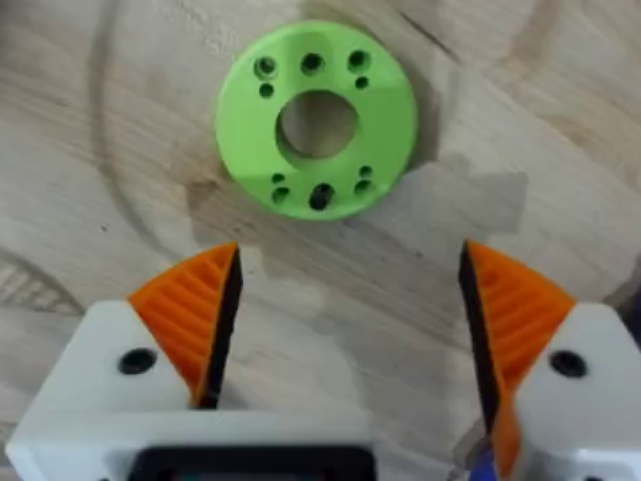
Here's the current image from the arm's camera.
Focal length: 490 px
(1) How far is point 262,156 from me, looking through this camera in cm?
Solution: 21.6 centimetres
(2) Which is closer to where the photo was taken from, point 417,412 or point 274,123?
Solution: point 274,123
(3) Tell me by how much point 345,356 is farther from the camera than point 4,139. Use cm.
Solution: 7.5 centimetres
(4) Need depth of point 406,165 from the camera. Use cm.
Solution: 24.2 centimetres
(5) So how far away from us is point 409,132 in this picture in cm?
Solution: 21.4 centimetres
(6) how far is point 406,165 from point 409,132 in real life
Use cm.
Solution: 3.0 centimetres
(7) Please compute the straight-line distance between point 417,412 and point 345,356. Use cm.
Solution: 7.3 centimetres
